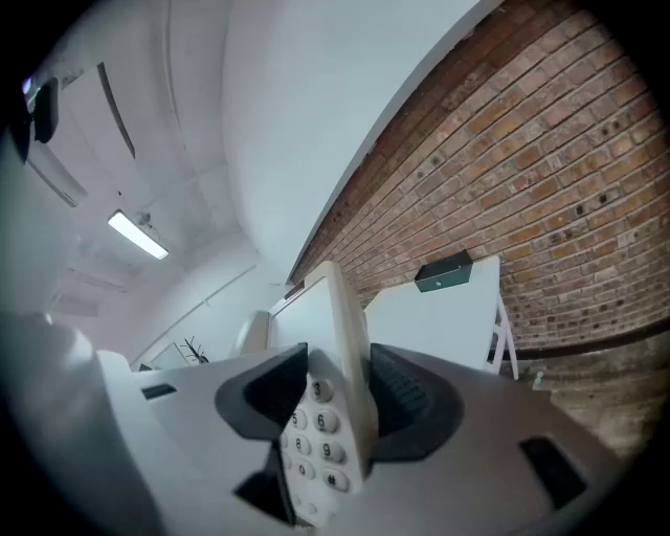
Which of the point at [467, 153] and the box at [443, 271] is the camera farther from?
Options: the point at [467, 153] | the box at [443, 271]
Answer:
the box at [443, 271]
Tell me which of the point at [366, 240] and the point at [271, 245] sits nearer to the lens.
Options: the point at [271, 245] | the point at [366, 240]
Answer:
the point at [366, 240]
From this vantage point, how far off is the point at [471, 192]?
Options: 0.74 m | 0.45 m
Answer:
0.45 m
Is distance camera to the point at [226, 318] smaller than 5.8 m?
Options: No | Yes
Answer:
Yes
Less than 2 m from the camera: is that where the point at [197, 312] is?
Options: Yes | No
Answer:
No
What's the depth to the point at [246, 311]?
Options: 1.80 m | 0.75 m | 1.16 m | 2.80 m
Answer:
2.80 m
Give me the direct distance from the point at [246, 311] to the box at [443, 271].
Options: 3.24 m | 2.15 m
Answer:
3.24 m
